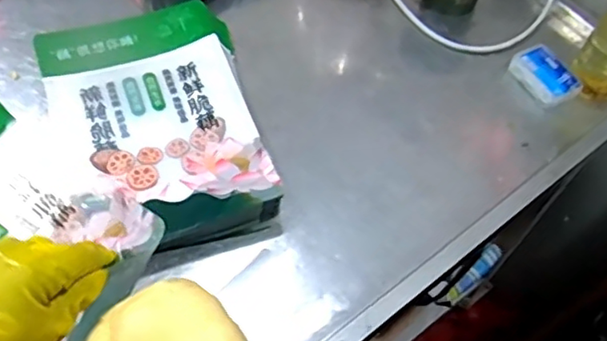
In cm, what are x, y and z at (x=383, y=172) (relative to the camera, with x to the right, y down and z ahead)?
(9.1, 0.2, 68.4)

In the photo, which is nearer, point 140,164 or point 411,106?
point 140,164

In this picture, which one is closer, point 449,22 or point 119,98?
point 119,98

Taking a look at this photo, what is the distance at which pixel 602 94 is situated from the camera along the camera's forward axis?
75.1cm

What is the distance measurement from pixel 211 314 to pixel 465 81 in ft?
1.690

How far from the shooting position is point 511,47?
79.6cm

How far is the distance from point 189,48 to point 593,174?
30.12 inches

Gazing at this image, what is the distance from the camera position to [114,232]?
0.496m

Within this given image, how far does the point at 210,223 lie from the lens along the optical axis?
588 millimetres

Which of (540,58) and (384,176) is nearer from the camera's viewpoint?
(384,176)

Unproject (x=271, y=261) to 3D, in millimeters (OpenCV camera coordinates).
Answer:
(-33, 93, 614)

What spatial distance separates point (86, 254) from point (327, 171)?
0.325 meters

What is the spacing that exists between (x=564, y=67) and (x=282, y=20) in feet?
1.199

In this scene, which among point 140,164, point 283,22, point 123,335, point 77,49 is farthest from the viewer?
point 283,22

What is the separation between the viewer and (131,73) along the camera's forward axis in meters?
0.683

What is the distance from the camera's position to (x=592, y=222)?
3.537 feet

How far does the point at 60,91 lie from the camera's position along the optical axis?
65.9 cm

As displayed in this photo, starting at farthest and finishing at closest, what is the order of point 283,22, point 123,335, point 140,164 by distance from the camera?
point 283,22 → point 140,164 → point 123,335

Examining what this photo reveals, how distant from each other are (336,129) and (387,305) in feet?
0.770

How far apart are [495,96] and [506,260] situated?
1.938ft

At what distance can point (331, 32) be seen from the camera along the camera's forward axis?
31.97 inches

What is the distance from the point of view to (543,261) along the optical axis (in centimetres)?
117.6

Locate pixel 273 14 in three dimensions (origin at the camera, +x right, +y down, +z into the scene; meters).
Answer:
(-0.040, -0.211, 0.809)
